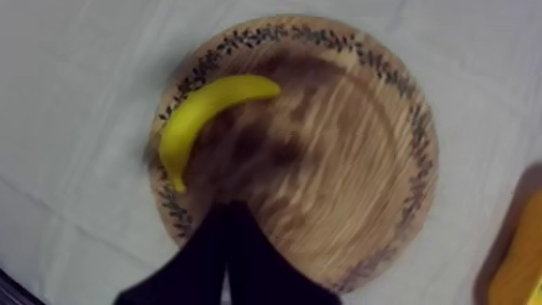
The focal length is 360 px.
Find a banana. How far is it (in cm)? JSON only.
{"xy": [234, 89], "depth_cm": 35.0}
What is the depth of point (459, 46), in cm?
36.3
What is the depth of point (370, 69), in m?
0.362
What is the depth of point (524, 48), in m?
0.353
